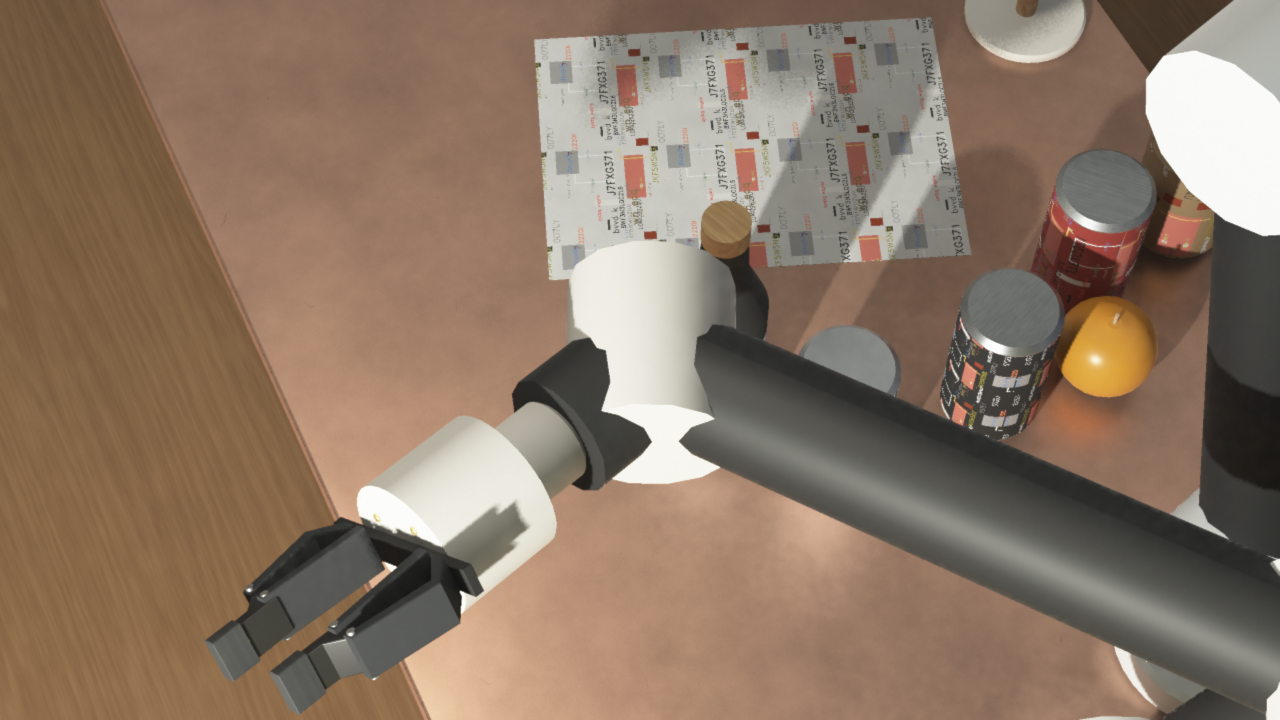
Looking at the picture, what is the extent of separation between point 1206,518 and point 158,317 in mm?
1395

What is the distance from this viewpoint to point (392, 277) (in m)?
1.627

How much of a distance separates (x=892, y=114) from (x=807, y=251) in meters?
0.135

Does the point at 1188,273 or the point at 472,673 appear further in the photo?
the point at 1188,273

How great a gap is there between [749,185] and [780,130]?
0.053 metres

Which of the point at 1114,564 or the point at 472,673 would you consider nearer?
the point at 1114,564

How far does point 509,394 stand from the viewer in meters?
1.581

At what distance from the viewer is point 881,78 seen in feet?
5.619

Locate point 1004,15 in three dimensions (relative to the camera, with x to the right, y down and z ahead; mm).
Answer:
(271, -256, 1732)

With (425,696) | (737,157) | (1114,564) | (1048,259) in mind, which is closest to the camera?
(1114,564)

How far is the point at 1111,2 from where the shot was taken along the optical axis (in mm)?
2660

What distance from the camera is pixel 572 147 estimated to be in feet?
5.516

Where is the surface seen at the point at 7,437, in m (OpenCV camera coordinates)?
(-0.646, 0.079, 2.378)

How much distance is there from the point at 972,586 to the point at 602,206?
1.251ft

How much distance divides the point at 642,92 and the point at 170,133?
0.344 m

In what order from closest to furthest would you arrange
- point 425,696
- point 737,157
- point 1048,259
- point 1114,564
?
point 1114,564 → point 425,696 → point 1048,259 → point 737,157

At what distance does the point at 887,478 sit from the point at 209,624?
125.3cm

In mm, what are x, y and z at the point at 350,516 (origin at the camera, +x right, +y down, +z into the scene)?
(-191, 103, 1535)

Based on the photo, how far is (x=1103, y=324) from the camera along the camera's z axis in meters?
1.537

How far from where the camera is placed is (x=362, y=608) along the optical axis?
3.666 ft

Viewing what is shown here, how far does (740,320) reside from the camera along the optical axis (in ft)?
4.698

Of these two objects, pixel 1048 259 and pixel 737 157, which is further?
pixel 737 157

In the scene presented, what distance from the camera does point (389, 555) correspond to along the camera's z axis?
1.181 meters
